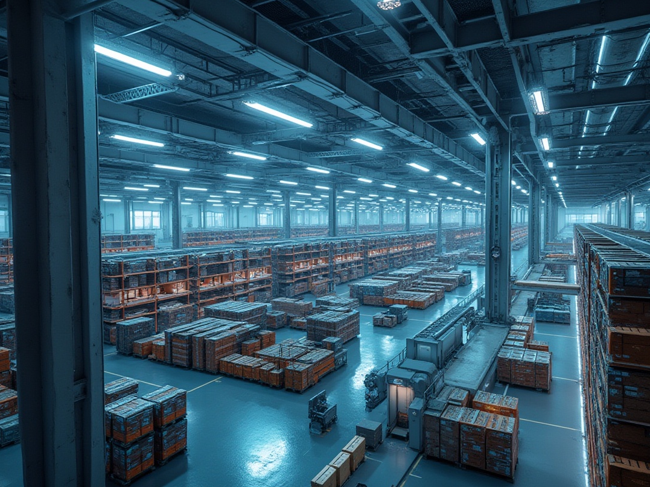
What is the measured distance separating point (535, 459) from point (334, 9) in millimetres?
9347

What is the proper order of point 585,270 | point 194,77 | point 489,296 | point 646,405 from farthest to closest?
point 489,296
point 585,270
point 194,77
point 646,405

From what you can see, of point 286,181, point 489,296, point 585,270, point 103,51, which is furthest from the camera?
point 286,181

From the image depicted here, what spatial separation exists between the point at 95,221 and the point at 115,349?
12.2m

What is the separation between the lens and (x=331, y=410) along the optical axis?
342 inches

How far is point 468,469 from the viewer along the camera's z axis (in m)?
7.50

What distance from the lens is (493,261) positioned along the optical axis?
45.7 feet

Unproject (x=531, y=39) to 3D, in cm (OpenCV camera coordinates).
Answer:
(324, -320, 611)

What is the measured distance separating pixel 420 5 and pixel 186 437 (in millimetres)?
8669

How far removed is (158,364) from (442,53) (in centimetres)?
1196

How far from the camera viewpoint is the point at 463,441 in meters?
7.46

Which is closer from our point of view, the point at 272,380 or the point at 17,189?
the point at 17,189

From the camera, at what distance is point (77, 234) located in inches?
149

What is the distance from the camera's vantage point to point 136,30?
569 centimetres

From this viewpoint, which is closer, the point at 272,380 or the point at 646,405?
the point at 646,405

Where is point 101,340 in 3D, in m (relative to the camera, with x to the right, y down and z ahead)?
(-2.28, 0.99, 3.98)

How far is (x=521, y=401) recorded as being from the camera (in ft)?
34.2

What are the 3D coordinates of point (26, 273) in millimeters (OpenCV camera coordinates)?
(-2681, 268, 3497)

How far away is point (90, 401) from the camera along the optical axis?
3.82m

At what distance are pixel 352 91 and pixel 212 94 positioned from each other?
3.65 meters

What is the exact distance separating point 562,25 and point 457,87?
364 cm

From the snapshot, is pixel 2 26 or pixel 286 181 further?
pixel 286 181

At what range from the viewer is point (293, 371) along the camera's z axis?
10.5 meters
